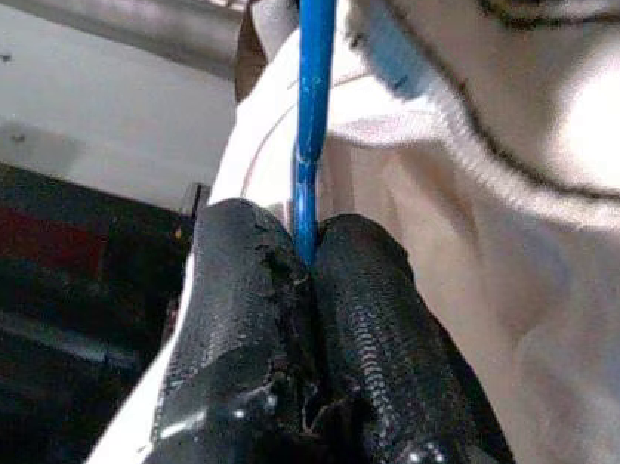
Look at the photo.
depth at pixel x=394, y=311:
7.0 centimetres
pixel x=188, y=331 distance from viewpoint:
6.7 centimetres
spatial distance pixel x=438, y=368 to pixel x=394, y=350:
0.5 centimetres
